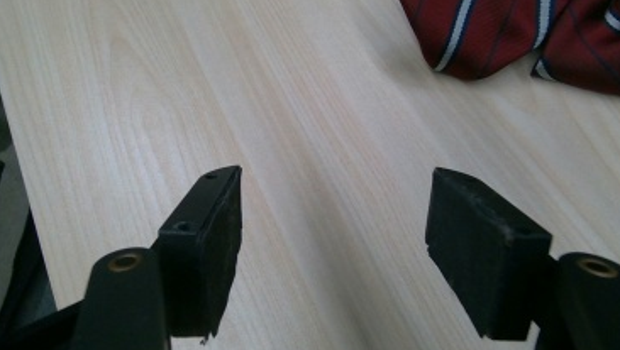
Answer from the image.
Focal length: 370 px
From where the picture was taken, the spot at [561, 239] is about sixteen centimetres away.
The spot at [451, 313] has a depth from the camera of sixteen centimetres.
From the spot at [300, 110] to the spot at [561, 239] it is thirteen centimetres.
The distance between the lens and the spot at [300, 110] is eighteen centimetres.
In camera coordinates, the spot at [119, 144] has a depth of eighteen centimetres.
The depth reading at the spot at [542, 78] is eighteen centimetres.
